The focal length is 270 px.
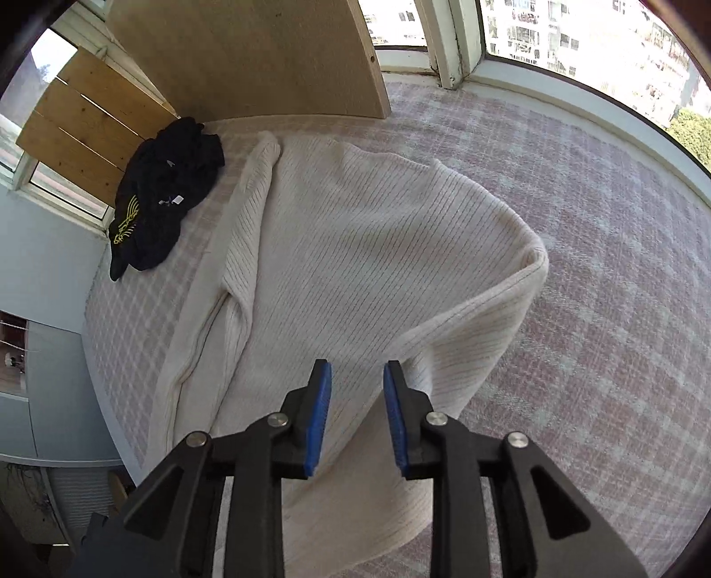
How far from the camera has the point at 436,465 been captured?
0.069m

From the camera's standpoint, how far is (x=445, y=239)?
0.195 meters

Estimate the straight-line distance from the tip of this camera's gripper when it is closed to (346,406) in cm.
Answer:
7.5

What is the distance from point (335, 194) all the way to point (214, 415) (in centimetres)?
24.7

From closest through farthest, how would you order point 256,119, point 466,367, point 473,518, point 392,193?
point 473,518 → point 466,367 → point 392,193 → point 256,119

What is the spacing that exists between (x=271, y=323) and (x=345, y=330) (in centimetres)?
7.2

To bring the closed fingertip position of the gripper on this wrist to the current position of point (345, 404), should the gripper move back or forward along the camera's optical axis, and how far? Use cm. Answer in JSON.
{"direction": "forward", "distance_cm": 6.3}

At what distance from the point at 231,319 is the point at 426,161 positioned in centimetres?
23.6

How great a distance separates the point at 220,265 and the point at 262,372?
0.404 feet

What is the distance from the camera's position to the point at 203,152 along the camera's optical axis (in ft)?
1.129

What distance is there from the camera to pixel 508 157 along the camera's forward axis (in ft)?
0.667

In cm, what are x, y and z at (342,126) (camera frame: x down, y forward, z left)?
(-19.7, 26.9, 1.4)

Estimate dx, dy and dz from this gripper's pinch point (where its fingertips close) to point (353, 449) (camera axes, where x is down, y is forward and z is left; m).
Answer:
(0.075, 0.049, 0.002)

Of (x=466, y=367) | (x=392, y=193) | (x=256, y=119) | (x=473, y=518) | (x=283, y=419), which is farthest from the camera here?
(x=256, y=119)

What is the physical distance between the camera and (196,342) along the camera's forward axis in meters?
0.251

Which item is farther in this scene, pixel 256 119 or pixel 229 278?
pixel 256 119

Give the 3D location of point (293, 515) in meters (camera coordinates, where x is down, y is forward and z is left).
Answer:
(0.196, 0.184, 0.055)

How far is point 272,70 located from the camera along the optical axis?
22.5 centimetres

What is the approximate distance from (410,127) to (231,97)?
0.280 metres

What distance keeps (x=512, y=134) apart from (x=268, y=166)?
0.269 meters

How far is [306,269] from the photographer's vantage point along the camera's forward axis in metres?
0.234

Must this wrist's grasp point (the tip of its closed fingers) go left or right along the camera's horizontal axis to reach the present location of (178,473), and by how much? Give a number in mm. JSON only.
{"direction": "left", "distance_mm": 52}

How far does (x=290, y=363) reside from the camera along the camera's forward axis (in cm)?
21.9

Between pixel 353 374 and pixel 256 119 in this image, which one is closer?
pixel 353 374

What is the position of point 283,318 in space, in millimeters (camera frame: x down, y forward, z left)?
(18, 231, 61)

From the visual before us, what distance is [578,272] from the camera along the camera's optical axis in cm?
16.3

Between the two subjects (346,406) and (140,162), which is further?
(140,162)
